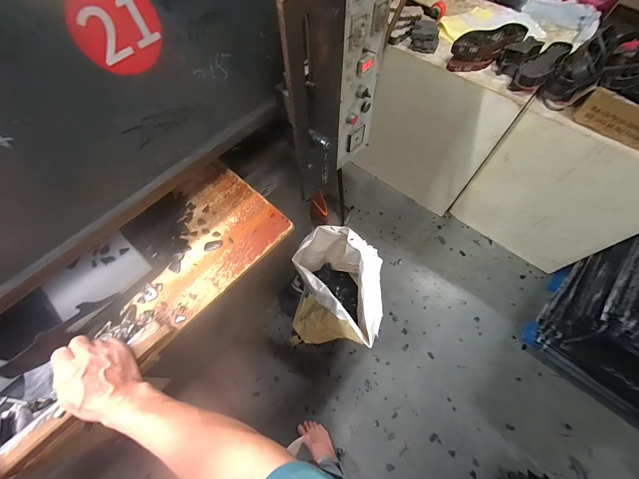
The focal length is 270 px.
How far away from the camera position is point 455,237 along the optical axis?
1.534 m

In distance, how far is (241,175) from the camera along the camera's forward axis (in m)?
0.621

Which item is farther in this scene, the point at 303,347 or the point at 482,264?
the point at 482,264

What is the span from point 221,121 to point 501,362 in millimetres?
1484

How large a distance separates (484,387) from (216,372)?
46.64 inches

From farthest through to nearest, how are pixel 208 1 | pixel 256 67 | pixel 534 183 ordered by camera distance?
pixel 534 183, pixel 256 67, pixel 208 1

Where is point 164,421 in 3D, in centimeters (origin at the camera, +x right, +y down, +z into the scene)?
(-19.8, 23.1, 34.6)

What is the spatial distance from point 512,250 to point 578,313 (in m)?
0.489

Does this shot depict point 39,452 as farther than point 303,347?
No

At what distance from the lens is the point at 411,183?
161.1 centimetres

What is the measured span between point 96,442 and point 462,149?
78.86 inches

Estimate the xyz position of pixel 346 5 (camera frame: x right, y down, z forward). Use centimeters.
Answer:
(4.5, -39.9, 46.3)

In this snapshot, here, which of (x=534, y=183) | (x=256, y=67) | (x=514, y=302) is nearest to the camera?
(x=256, y=67)

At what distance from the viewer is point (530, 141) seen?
1.089m

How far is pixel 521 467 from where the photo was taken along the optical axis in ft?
3.443

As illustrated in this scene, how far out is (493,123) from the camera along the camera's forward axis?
1.093 m

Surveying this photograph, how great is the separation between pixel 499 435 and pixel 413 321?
534 mm

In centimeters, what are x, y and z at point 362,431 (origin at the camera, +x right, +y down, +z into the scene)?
(17.9, 80.9, 114.7)

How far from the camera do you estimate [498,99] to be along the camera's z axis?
1.021 m

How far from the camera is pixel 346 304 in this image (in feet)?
4.048

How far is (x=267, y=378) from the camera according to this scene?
1.243 meters

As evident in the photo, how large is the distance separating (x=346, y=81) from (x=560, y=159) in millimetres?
1008

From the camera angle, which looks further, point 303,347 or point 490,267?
point 490,267
